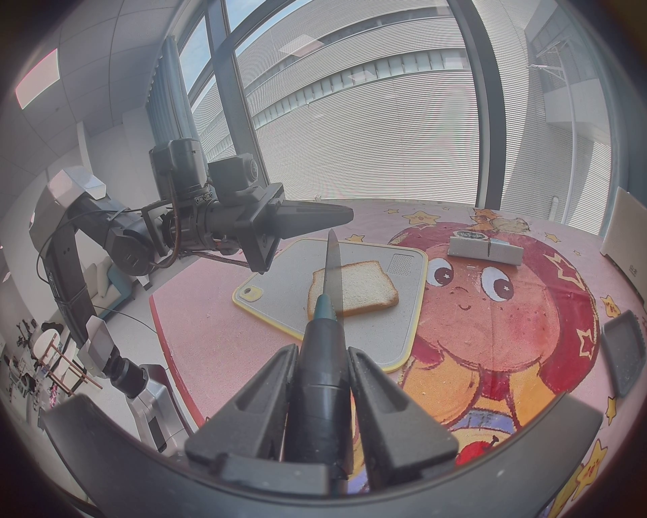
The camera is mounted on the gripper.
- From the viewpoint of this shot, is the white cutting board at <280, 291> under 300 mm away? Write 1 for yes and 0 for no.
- 1
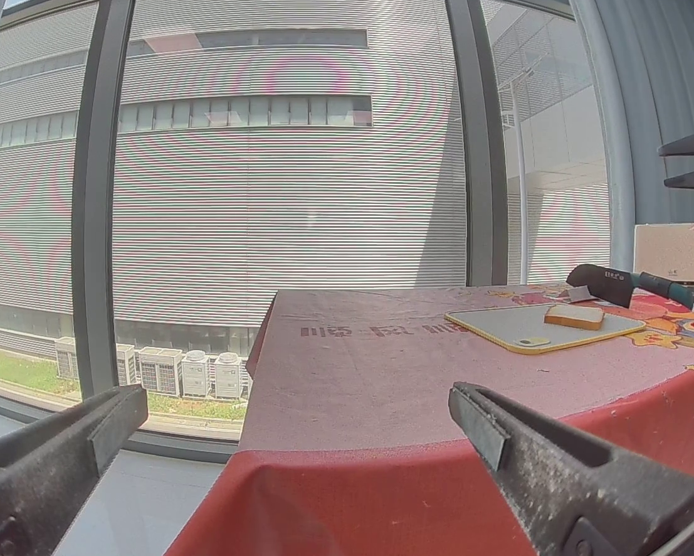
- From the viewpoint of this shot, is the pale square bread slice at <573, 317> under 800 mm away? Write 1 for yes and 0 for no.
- 1
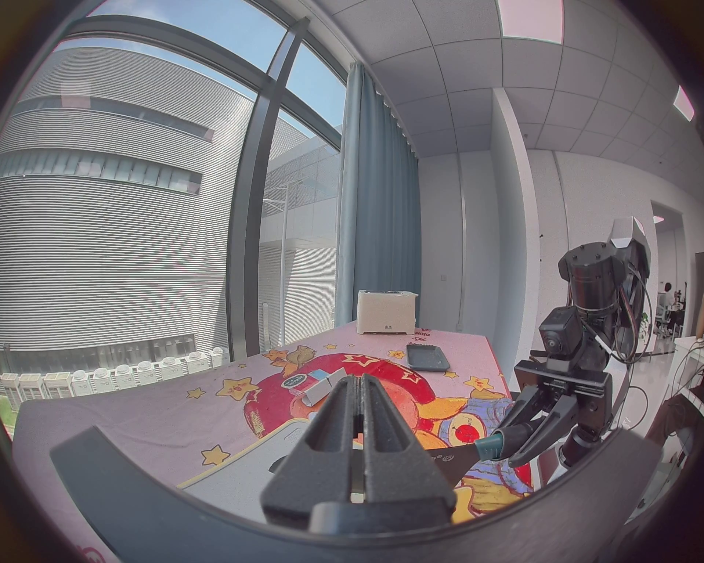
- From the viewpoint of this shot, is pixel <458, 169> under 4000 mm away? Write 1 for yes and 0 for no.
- 1
